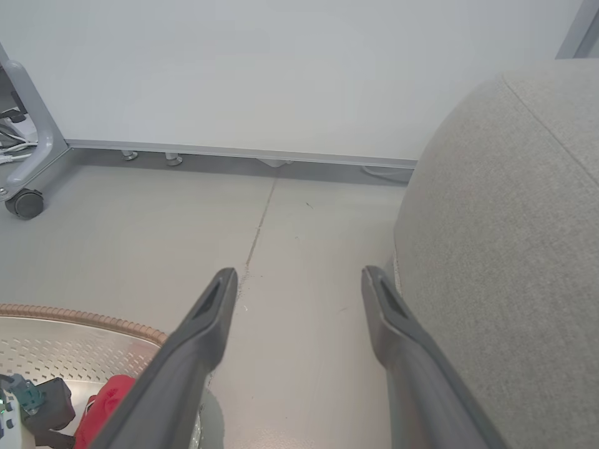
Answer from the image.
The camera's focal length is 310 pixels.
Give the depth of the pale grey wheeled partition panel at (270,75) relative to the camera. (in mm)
533
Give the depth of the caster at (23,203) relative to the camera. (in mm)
571
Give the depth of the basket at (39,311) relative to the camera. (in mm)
285
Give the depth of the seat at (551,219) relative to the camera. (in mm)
154
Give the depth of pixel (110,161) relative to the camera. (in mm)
733
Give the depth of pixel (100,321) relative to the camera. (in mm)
279
